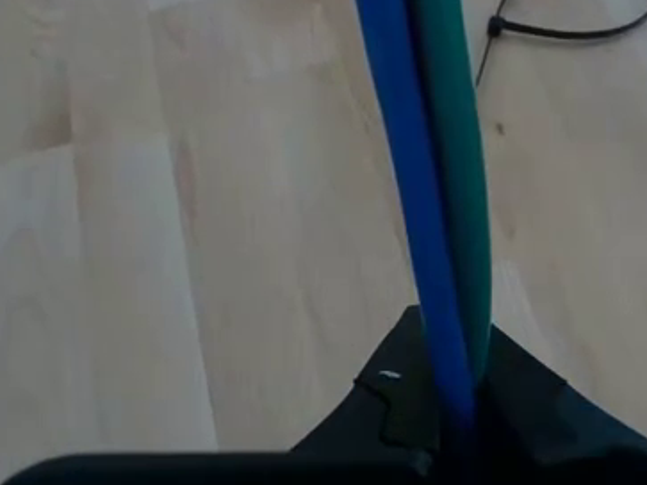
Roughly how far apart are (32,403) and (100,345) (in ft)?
0.103

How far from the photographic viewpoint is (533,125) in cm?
25.1

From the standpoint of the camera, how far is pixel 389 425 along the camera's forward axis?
0.063 metres

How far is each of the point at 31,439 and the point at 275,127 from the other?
15.8 centimetres

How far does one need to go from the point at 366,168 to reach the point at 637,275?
0.121 meters

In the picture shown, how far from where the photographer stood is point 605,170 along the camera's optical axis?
0.238 m

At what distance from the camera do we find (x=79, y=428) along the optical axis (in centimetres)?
22.5

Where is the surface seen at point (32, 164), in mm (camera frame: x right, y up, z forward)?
(-130, 35, 274)

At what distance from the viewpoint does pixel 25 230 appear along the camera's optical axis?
26.2cm

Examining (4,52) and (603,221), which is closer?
(603,221)

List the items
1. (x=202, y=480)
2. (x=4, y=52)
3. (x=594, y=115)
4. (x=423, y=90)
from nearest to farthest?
(x=202, y=480) → (x=423, y=90) → (x=594, y=115) → (x=4, y=52)

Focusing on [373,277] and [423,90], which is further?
[373,277]

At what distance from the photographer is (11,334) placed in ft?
0.800

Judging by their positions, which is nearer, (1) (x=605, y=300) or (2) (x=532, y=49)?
(1) (x=605, y=300)

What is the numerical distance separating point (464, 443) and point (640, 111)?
23.1cm

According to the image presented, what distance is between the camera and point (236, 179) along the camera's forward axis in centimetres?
25.9

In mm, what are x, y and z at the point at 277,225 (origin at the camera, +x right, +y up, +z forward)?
(-19, 7, 248)

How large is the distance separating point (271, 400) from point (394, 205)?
0.093 meters

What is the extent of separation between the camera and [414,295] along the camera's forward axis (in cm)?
22.8

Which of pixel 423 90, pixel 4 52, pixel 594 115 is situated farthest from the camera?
pixel 4 52

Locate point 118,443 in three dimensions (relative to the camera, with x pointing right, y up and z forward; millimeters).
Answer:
(-75, -74, 221)

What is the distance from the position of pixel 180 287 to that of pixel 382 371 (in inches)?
6.98

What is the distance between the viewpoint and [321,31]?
0.285 meters
